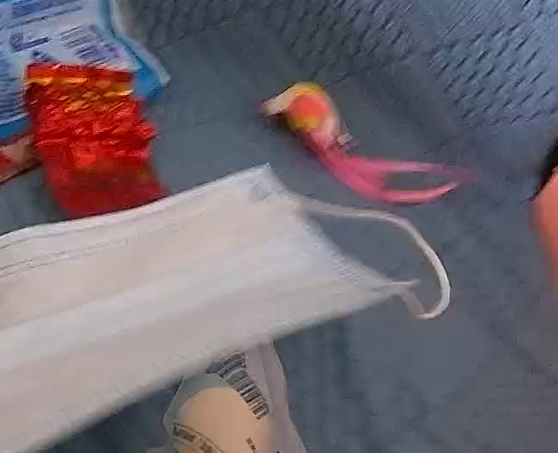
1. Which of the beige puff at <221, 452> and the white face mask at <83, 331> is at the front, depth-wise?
the beige puff
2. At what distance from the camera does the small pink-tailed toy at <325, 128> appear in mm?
331 millimeters
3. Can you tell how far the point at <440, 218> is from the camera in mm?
333 millimeters
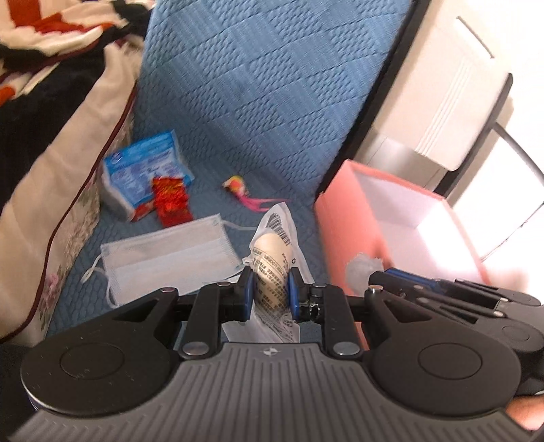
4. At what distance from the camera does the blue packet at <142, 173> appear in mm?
356 millimeters
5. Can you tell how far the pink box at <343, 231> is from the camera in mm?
391 millimeters
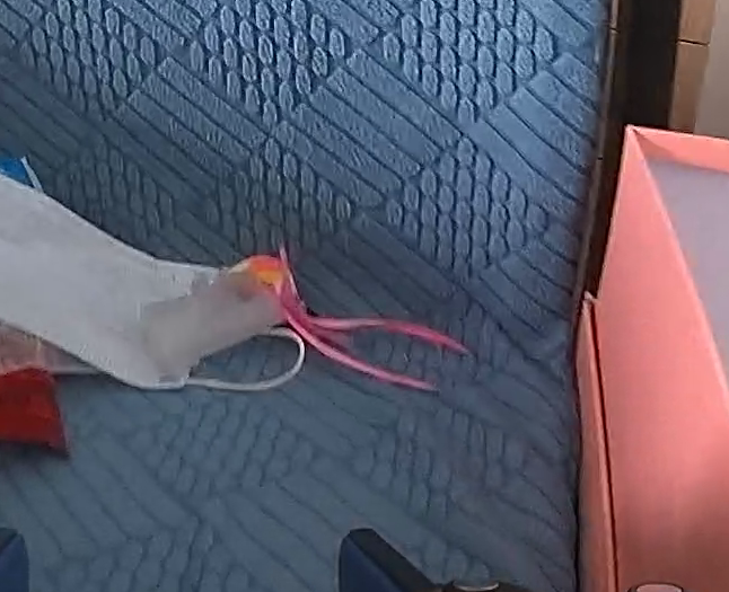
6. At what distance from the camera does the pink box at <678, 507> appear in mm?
213 millimeters
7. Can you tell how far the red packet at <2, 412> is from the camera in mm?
328 millimeters
